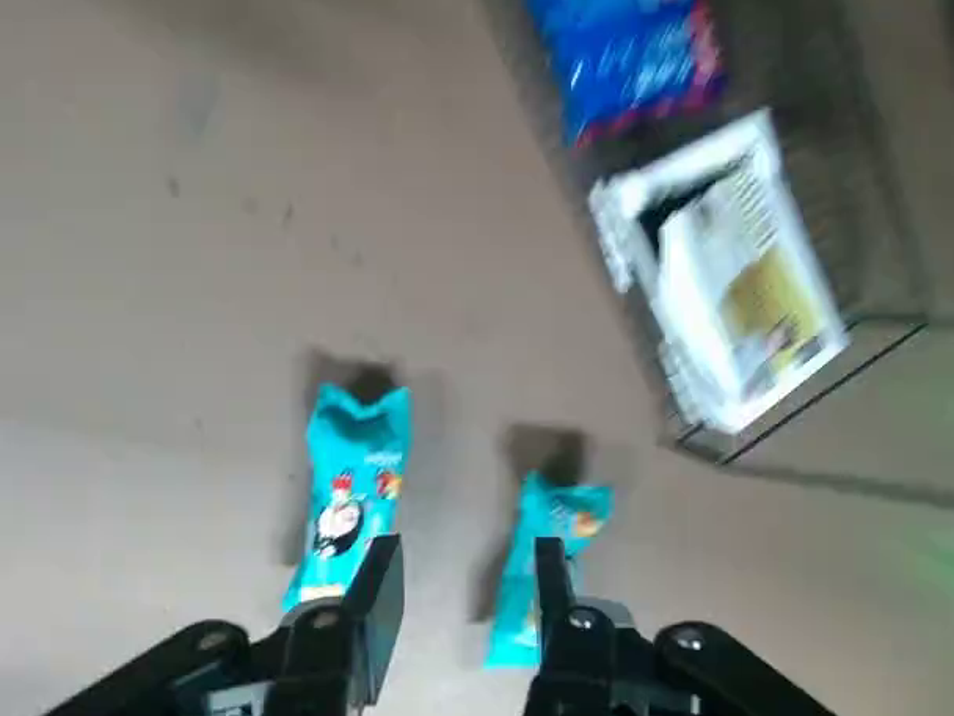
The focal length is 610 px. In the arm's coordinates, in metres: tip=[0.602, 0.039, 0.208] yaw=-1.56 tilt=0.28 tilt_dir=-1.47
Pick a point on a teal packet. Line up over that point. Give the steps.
Teal packet: at (356, 442)
Where the gripper would land: (398, 427)
Gap right in the image ≈ -0.022 m
Gap up in the image ≈ -0.005 m
Image right, in the arm's axes = (cos(yaw), sin(yaw)) = (cos(-1.56), sin(-1.56)) = (0.011, -1.000)
Image up, in the arm's axes = (-sin(yaw), cos(yaw)) = (1.000, 0.011)
Move = gap right * image right + gap up * image up = -0.022 * (0.011, -1.000) + (-0.005) * (1.000, 0.011) = (-0.005, 0.022) m
Goal = tip + move = (0.602, 0.039) + (-0.005, 0.022) = (0.597, 0.061) m
Distance to move = sqrt((-0.005)^2 + 0.022^2) = 0.023 m
Already lined up (within 0.02 m)? 0.023 >= 0.02, so no
